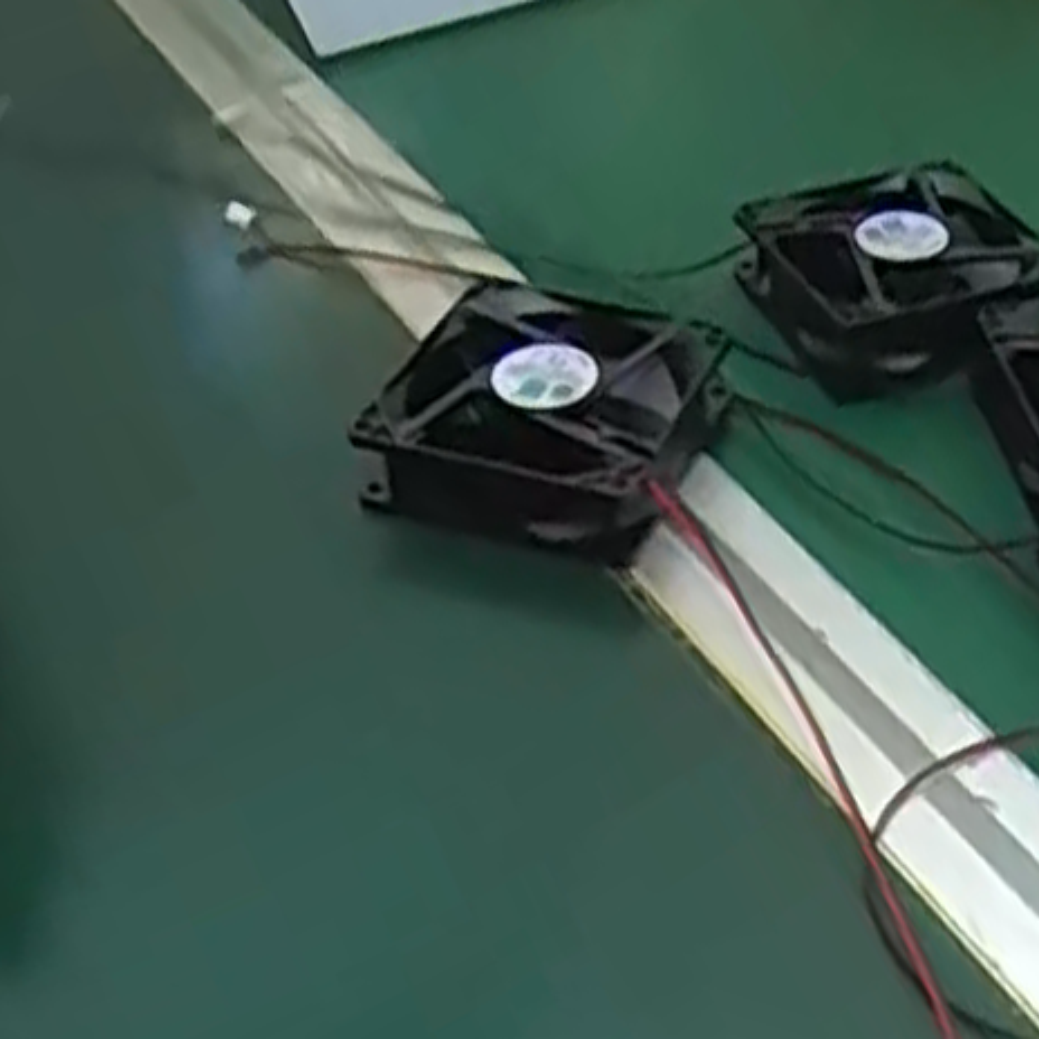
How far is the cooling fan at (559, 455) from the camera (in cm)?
46.9
